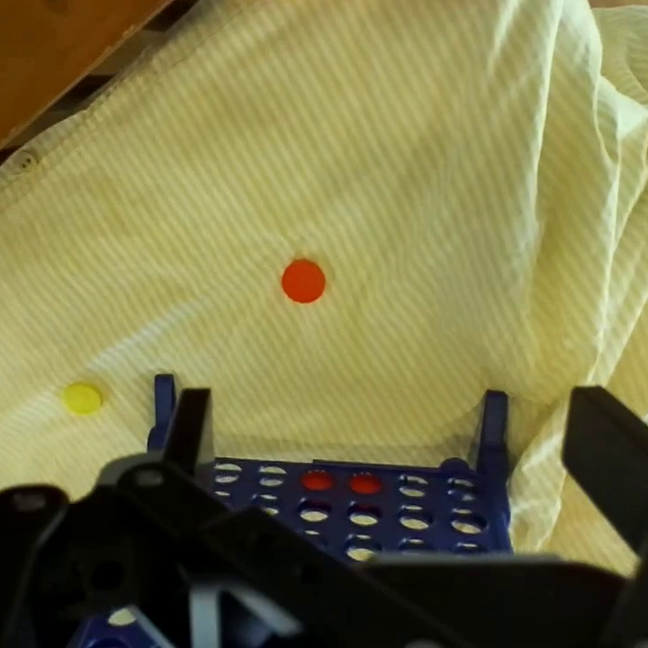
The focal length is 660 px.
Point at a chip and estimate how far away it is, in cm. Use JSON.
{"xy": [302, 281], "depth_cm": 48.8}
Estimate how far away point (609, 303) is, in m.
0.439
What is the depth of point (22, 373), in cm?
54.9
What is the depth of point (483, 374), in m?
0.491
